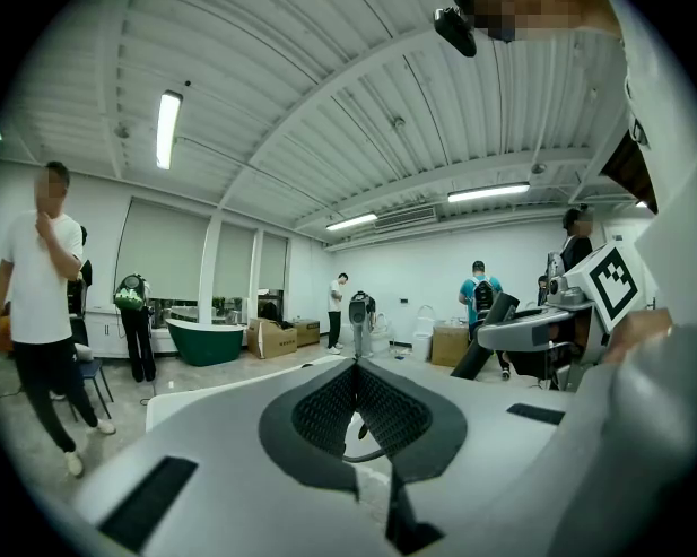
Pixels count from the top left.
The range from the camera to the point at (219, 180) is 6.7 feet.
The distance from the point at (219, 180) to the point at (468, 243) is 14.8 feet.
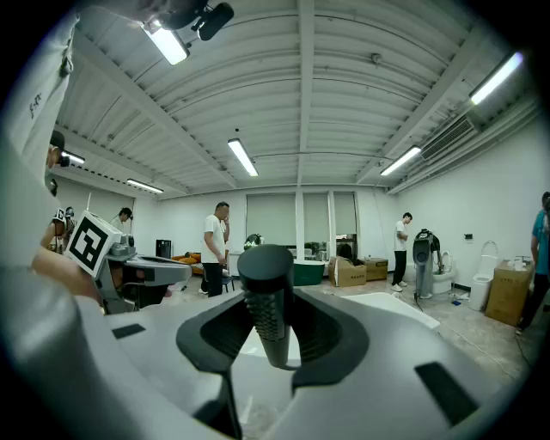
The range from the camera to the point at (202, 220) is 12.5 feet.
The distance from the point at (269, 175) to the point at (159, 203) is 14.7 feet.
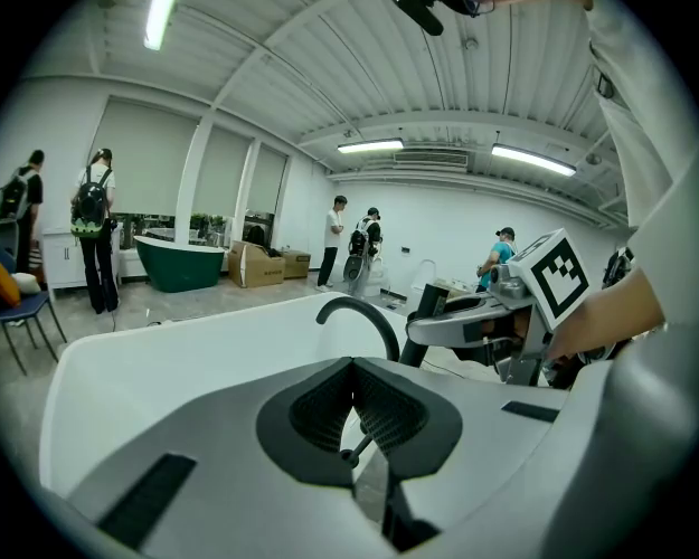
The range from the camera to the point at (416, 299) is 8.5 feet.
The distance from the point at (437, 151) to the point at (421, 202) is 3.5 feet.
